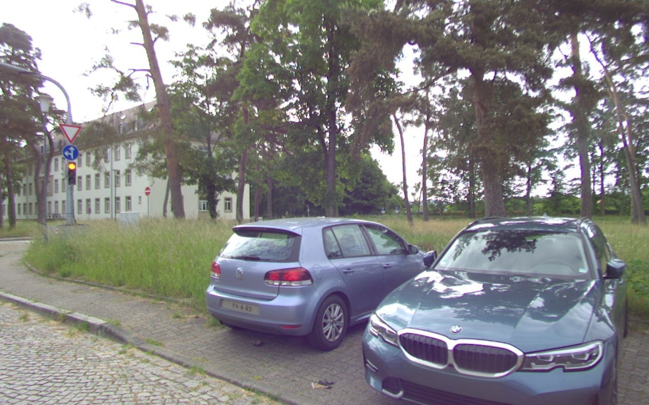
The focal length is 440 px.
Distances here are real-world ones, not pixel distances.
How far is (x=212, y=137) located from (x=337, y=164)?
37.4ft

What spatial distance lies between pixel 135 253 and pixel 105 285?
0.81 m

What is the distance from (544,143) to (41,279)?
1197 cm

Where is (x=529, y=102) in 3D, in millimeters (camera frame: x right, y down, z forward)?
(4175, -1987, 9142)

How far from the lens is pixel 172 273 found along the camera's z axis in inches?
325

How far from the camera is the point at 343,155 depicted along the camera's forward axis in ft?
83.2

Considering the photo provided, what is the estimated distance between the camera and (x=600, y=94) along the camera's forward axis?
420 inches

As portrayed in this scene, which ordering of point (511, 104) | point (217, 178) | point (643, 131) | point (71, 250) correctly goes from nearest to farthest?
1. point (511, 104)
2. point (71, 250)
3. point (217, 178)
4. point (643, 131)

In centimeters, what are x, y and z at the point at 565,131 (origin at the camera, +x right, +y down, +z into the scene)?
(616, -178, 1150)

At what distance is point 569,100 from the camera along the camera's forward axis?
35.0ft

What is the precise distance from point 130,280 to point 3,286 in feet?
10.8

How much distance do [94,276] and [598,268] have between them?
8917 mm

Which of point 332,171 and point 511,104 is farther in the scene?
point 332,171

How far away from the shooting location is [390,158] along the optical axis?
23357 millimetres

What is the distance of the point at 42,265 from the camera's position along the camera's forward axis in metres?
11.3

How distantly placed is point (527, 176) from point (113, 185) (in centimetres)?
6043

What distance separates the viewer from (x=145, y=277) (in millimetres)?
7894

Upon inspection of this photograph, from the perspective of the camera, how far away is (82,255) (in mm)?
10663

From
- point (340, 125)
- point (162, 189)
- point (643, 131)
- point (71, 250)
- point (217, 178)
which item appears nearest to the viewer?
point (71, 250)

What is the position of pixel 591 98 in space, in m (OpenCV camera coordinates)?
(6.13, -2.32, 10.36)

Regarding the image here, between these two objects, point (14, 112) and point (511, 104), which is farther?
point (14, 112)

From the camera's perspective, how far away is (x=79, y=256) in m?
10.6

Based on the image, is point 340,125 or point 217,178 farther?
point 217,178
